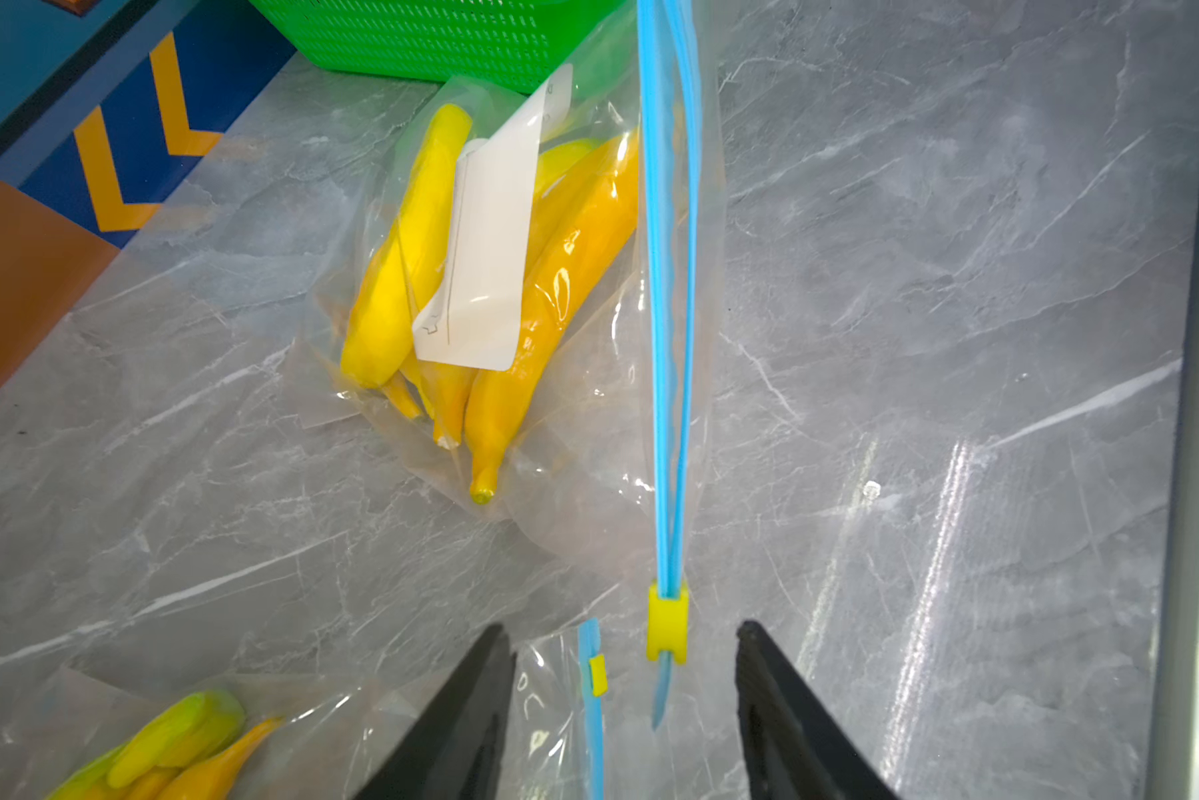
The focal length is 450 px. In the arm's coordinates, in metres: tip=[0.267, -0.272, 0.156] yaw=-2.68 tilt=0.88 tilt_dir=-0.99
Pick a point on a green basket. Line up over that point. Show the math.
Green basket: pixel (503, 43)
Where the gripper would land: (667, 615)
Offset right in the image ≈ -0.098 m
Offset up in the image ≈ 0.340 m
Image right, in the arm's axes = (cos(yaw), sin(yaw)) = (cos(-2.68), sin(-2.68)) = (-0.895, -0.445)
Image up, in the arm's axes = (-sin(yaw), cos(yaw)) = (0.445, -0.895)
Move = offset right × image right + offset up × image up = -0.098 × (-0.895, -0.445) + 0.340 × (0.445, -0.895) = (0.239, -0.261) m
Target = tip + move = (0.267, -0.272) + (0.239, -0.261) = (0.506, -0.533) m
Distance to move = √(0.239² + (-0.261)²) = 0.354 m
Already lined up (within 0.02 m)? 0.354 ≥ 0.02, so no
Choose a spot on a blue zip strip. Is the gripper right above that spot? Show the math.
Blue zip strip: pixel (588, 631)
Where the gripper would land: (667, 615)
Offset right in the image ≈ -0.039 m
Offset up in the image ≈ -0.007 m
Image right, in the arm's axes = (cos(yaw), sin(yaw)) = (cos(-2.68), sin(-2.68)) = (-0.895, -0.445)
Image up, in the arm's axes = (-sin(yaw), cos(yaw)) = (0.445, -0.895)
Move = offset right × image right + offset up × image up = -0.039 × (-0.895, -0.445) + (-0.007) × (0.445, -0.895) = (0.032, 0.024) m
Target = tip + move = (0.267, -0.272) + (0.032, 0.024) = (0.299, -0.248) m
Distance to move = √(0.032² + 0.024²) = 0.040 m
Lined up (within 0.02 m)? 0.040 ≥ 0.02, so no
